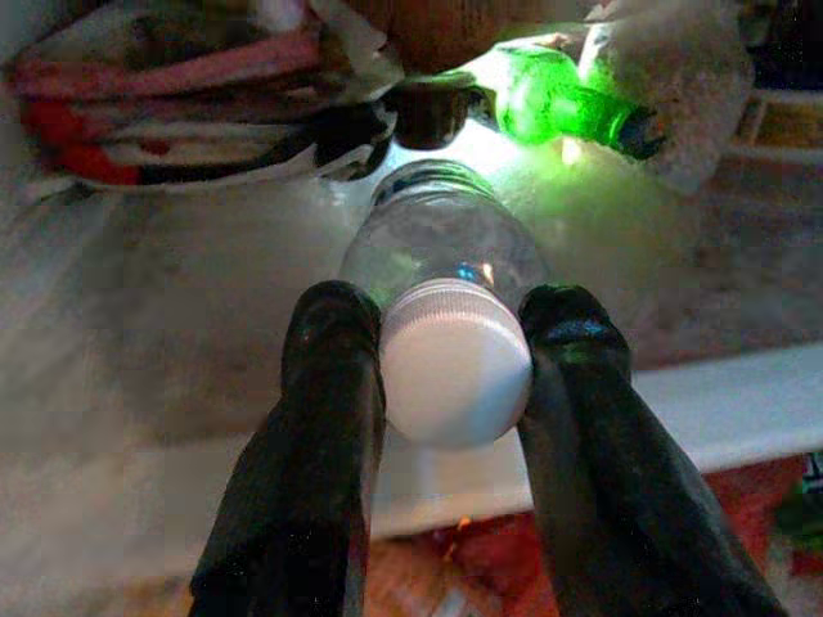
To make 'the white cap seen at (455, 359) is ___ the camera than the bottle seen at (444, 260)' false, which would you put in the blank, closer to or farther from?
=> farther from
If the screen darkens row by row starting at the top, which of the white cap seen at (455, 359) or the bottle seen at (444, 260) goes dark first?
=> the bottle
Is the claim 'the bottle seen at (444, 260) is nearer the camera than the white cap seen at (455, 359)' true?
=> no
